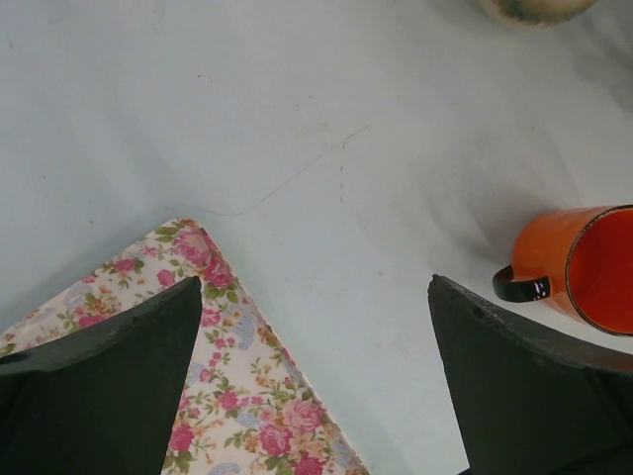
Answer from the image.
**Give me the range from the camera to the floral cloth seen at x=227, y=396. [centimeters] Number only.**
34.0

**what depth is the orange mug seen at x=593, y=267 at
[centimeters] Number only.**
32.7

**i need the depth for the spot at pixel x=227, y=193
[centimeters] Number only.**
33.3

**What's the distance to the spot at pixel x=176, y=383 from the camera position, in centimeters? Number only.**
12.3

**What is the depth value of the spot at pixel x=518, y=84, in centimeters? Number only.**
32.5

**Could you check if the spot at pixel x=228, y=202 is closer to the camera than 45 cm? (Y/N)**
Y

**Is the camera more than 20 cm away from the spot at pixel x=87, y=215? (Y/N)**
Y

